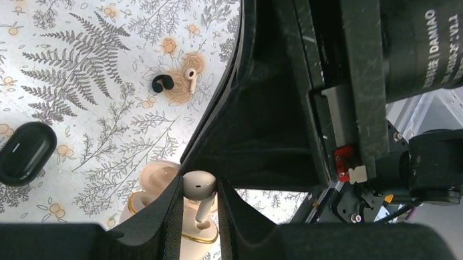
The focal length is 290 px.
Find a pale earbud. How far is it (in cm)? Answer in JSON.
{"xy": [199, 181], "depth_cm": 14.4}
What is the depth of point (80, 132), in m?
0.315
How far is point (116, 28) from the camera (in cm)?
35.1
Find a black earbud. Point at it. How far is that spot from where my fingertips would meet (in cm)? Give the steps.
Where the fingertips would meet: at (201, 180), depth: about 14.9 cm
Black earbud: at (164, 77), depth: about 35.2 cm
Forward = object depth - fingertip depth = 35.2 - 14.9 = 20.3 cm
Right of the fingertips: about -4.9 cm
Down from the fingertips: about -10.0 cm
Distance = sqrt(forward^2 + right^2 + down^2) = sqrt(20.3^2 + (-4.9)^2 + (-10.0)^2) = 23.2 cm
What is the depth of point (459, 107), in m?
0.582
